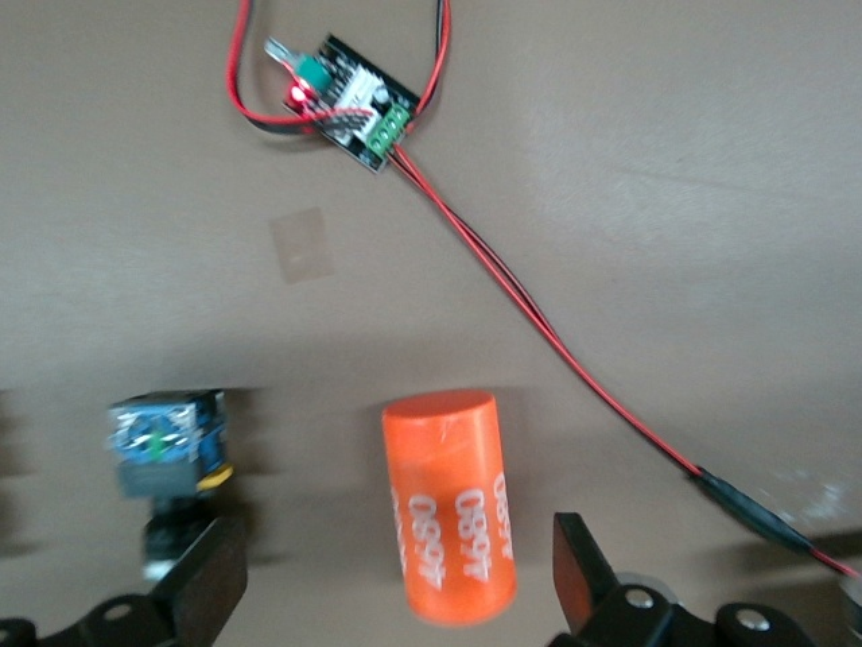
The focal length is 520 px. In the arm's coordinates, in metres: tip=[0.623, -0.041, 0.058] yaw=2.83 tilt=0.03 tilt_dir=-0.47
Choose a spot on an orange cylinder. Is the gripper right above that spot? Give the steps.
Orange cylinder: at (450, 525)
Spot straight below the gripper: (409, 492)
Gap right in the image ≈ 0.015 m
Gap up in the image ≈ -0.011 m
Image right, in the arm's axes = (cos(yaw), sin(yaw)) = (cos(2.83), sin(2.83)) = (-0.952, 0.307)
Image up, in the arm's axes = (-sin(yaw), cos(yaw)) = (-0.307, -0.952)
Move = gap right * image right + gap up * image up = 0.015 * (-0.952, 0.307) + (-0.011) * (-0.307, -0.952) = (-0.011, 0.015) m
Target = tip + move = (0.623, -0.041) + (-0.011, 0.015) = (0.612, -0.026) m
Distance to move = sqrt((-0.011)^2 + 0.015^2) = 0.019 m
Lined up (within 0.02 m)? 0.019 < 0.02, so yes
